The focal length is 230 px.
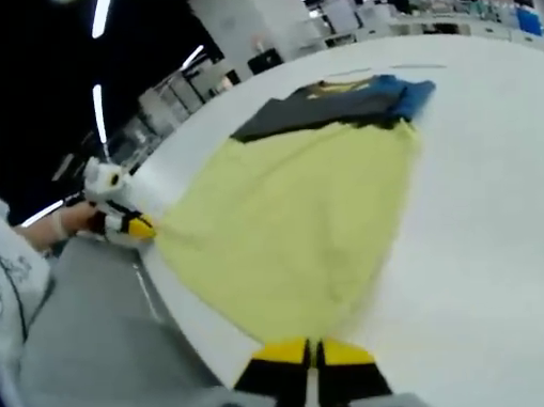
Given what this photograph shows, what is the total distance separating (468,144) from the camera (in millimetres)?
136

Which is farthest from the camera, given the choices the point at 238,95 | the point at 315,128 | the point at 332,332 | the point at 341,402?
the point at 238,95

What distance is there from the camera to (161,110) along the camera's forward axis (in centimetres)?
477.6

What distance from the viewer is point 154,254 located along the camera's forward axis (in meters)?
0.33

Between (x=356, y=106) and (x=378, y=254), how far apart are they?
223 millimetres

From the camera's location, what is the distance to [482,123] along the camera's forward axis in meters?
0.14

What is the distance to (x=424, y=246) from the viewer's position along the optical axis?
0.361 ft

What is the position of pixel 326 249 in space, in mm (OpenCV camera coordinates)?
(38, 32, 153)

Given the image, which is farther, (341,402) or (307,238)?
(307,238)

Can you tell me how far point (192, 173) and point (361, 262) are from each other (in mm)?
406

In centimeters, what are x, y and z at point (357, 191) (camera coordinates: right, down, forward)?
(6.8, -1.0, 17.1)

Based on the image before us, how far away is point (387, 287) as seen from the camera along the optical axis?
0.11 m

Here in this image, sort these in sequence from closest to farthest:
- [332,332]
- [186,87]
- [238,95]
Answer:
[332,332], [238,95], [186,87]

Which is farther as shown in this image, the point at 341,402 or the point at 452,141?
the point at 452,141

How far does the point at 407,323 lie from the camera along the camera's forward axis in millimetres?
90

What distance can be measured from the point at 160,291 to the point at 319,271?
219mm

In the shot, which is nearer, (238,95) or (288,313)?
(288,313)

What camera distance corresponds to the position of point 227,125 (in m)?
0.58

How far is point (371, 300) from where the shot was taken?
111 millimetres

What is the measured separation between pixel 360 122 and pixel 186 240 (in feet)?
0.87

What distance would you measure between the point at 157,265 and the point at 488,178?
1.304 ft

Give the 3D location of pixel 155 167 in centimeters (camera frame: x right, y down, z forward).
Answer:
(-52.8, -17.4, 90.9)

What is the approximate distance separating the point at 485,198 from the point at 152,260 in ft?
1.37
